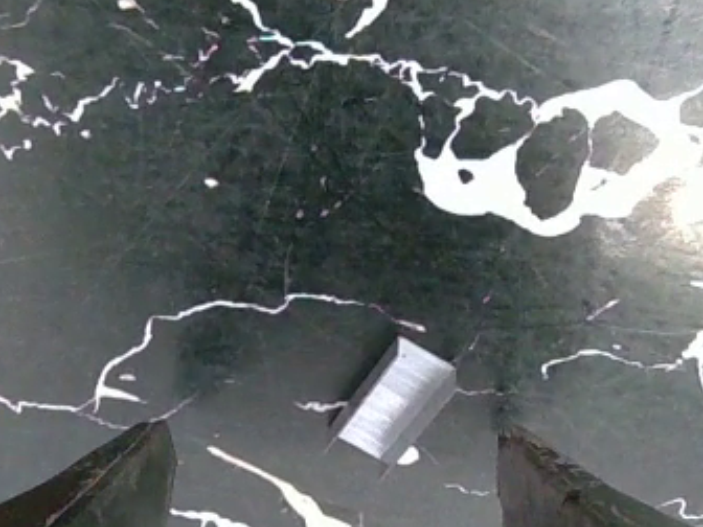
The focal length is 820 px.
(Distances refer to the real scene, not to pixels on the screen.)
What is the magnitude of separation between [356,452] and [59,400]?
60 millimetres

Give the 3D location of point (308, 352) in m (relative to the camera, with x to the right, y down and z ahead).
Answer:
(-0.008, 0.017, 0.150)

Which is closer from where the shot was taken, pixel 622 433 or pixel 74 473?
pixel 74 473

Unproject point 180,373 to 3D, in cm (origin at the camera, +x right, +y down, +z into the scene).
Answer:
(-3.3, 2.1, 15.4)

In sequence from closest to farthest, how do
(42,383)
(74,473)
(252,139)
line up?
1. (74,473)
2. (252,139)
3. (42,383)

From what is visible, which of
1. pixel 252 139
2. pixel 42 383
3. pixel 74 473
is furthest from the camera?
pixel 42 383

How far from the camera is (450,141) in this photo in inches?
5.18

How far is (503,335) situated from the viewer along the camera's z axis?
0.145 metres

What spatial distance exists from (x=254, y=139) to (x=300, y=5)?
0.072ft

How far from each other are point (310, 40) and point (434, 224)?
0.116 feet

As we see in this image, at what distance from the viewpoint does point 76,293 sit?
0.488 ft

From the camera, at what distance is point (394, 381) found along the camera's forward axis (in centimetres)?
15.0

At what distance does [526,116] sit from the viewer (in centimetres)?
12.9

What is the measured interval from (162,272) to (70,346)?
2.6 centimetres

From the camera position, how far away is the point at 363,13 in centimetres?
12.5

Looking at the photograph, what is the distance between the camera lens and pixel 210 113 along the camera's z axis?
0.437ft

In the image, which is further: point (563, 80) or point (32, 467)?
point (32, 467)

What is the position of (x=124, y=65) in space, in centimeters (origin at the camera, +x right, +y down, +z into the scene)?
(-3.6, -3.1, 13.1)

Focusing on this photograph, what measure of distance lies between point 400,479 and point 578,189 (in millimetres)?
67

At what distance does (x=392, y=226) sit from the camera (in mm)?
138

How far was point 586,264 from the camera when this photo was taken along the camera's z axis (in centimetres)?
13.8

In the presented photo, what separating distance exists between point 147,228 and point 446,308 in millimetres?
54

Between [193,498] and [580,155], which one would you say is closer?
[580,155]
